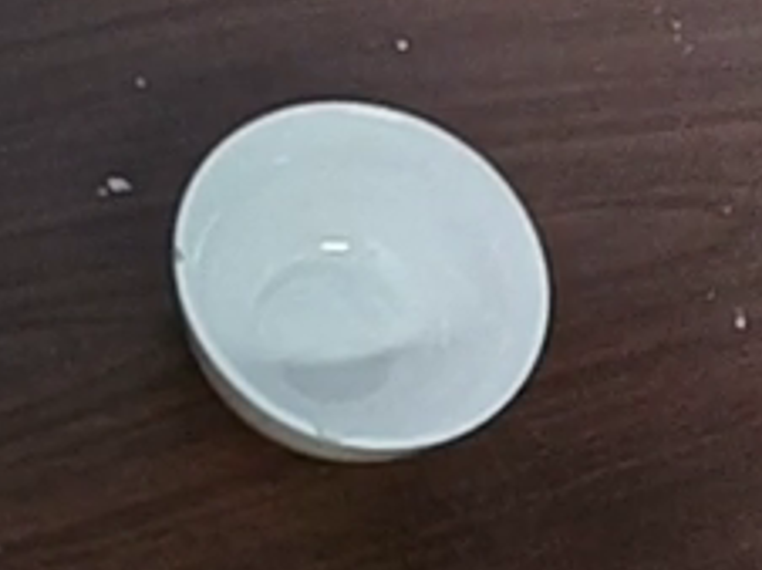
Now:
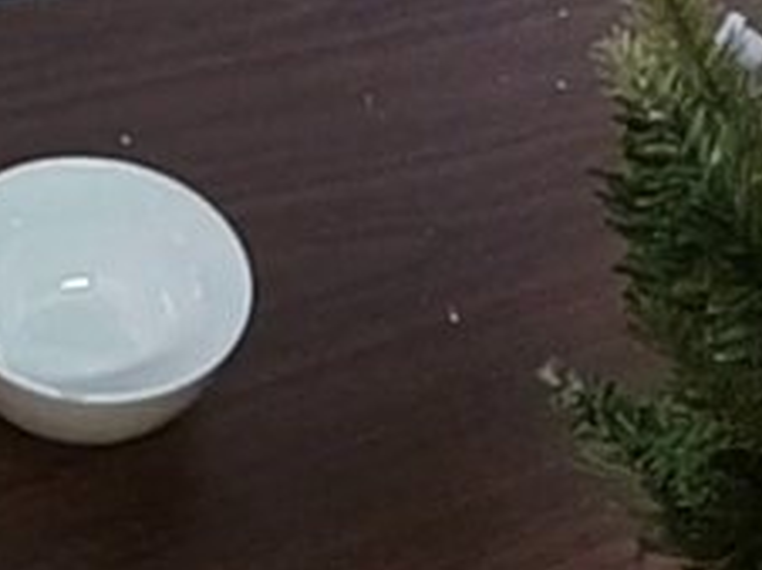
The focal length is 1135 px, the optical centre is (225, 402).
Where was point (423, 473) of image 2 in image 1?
[681, 516]
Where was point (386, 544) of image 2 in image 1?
out of view
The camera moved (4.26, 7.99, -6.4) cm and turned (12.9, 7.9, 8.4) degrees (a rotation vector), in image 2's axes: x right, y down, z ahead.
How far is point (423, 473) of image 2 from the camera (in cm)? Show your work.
Match in image 1: (681, 516)
Lens distortion: too large to triangulate
Depth by eye ≈ 45.9 cm
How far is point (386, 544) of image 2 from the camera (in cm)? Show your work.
Match in image 1: out of view, so can't triangulate
Depth by eye ≈ 43.5 cm
